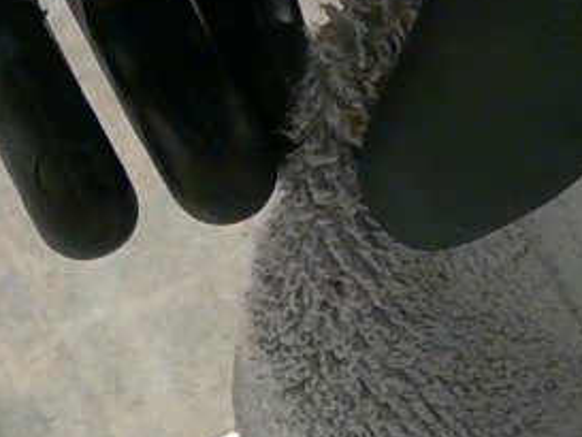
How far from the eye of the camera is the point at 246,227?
2.096 feet

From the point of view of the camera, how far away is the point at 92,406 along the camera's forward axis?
0.650 metres

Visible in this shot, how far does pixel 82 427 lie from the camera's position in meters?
0.652

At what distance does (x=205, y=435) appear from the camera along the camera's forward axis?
653 mm

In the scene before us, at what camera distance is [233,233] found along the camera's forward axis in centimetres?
63.9
